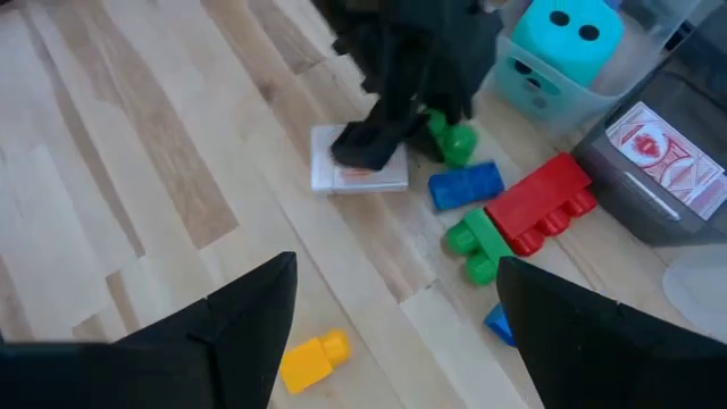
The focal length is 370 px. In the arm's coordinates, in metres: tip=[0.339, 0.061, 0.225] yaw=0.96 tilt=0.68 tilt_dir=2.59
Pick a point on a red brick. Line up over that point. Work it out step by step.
Red brick: at (540, 205)
Spot straight below the gripper: (388, 307)
Error right in the image ≈ 0.136 m
Error up in the image ≈ 0.087 m
Image right, in the arm's axes = (cos(yaw), sin(yaw)) = (cos(0.96), sin(0.96)) = (0.574, 0.819)
Image up, in the arm's axes = (-sin(yaw), cos(yaw)) = (-0.819, 0.574)
Move = error right × image right + error up × image up = 0.136 × (0.574, 0.819) + 0.087 × (-0.819, 0.574) = (0.007, 0.161) m
New position = tip + move = (0.339, 0.061) + (0.007, 0.161) = (0.346, 0.222) m
Distance to move = √(0.007² + 0.161²) = 0.161 m
Lined up already (within 0.02 m)? 0.161 ≥ 0.02, so no
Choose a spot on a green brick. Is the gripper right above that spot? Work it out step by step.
Green brick: at (456, 143)
Spot straight below the gripper: (388, 307)
Error right in the image ≈ 0.066 m
Error up in the image ≈ 0.146 m
Image right, in the arm's axes = (cos(yaw), sin(yaw)) = (cos(0.96), sin(0.96)) = (0.574, 0.819)
Image up, in the arm's axes = (-sin(yaw), cos(yaw)) = (-0.819, 0.574)
Move = error right × image right + error up × image up = 0.066 × (0.574, 0.819) + 0.146 × (-0.819, 0.574) = (-0.082, 0.138) m
New position = tip + move = (0.339, 0.061) + (-0.082, 0.138) = (0.257, 0.199) m
Distance to move = √((-0.082)² + 0.138²) = 0.161 m
Lined up (within 0.02 m)? 0.161 ≥ 0.02, so no
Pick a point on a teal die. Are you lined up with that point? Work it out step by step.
Teal die: at (568, 33)
Spot straight below the gripper: (388, 307)
Error right in the image ≈ 0.157 m
Error up in the image ≈ 0.222 m
Image right, in the arm's axes = (cos(yaw), sin(yaw)) = (cos(0.96), sin(0.96)) = (0.574, 0.819)
Image up, in the arm's axes = (-sin(yaw), cos(yaw)) = (-0.819, 0.574)
Move = error right × image right + error up × image up = 0.157 × (0.574, 0.819) + 0.222 × (-0.819, 0.574) = (-0.092, 0.256) m
New position = tip + move = (0.339, 0.061) + (-0.092, 0.256) = (0.247, 0.317) m
Distance to move = √((-0.092)² + 0.256²) = 0.272 m
Lined up (within 0.02 m)? 0.272 ≥ 0.02, so no
